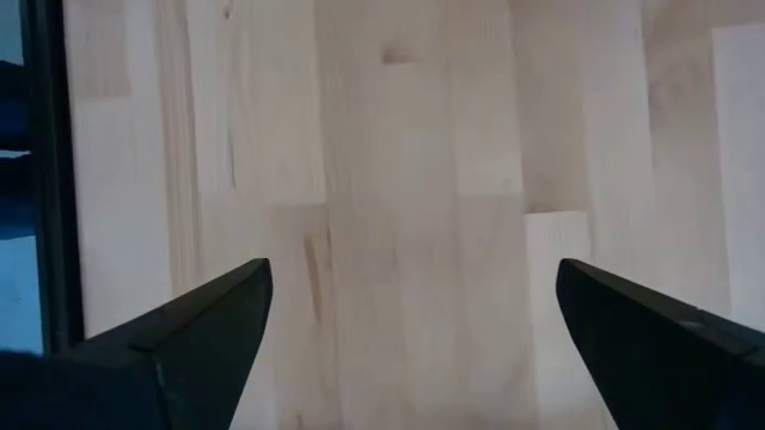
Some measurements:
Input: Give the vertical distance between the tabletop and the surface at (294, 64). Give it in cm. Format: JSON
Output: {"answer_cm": 0.0}
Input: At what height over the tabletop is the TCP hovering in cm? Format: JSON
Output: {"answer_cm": 17.1}
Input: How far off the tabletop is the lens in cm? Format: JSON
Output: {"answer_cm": 28.0}
